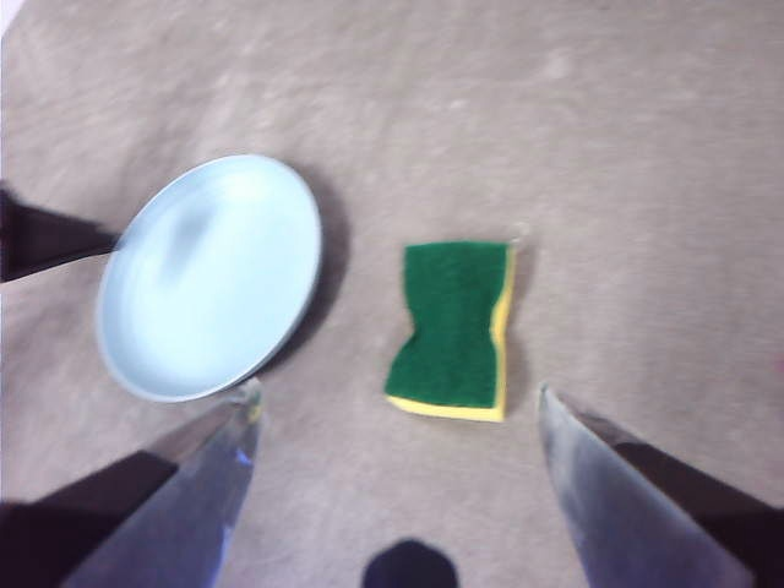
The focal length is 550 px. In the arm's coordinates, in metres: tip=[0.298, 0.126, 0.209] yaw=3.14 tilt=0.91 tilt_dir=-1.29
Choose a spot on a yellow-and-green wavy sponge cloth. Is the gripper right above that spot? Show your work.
Yellow-and-green wavy sponge cloth: at (452, 327)
Spot straight below the gripper: (522, 505)
Gap right in the image ≈ -0.024 m
Gap up in the image ≈ 0.090 m
Image right, in the arm's axes = (cos(yaw), sin(yaw)) = (cos(3.14), sin(3.14)) = (-1.000, 0.002)
Image up, in the arm's axes = (-sin(yaw), cos(yaw)) = (-0.002, -1.000)
Move = gap right · image right + gap up · image up = -0.024 · (-1.000, 0.002) + 0.090 · (-0.002, -1.000) = (0.024, -0.090) m
Target = tip + move = (0.298, 0.126) + (0.024, -0.090) = (0.322, 0.036) m
Distance to move = √(0.024² + (-0.090)²) = 0.093 m
Lined up (within 0.02 m)? 0.093 ≥ 0.02, so no
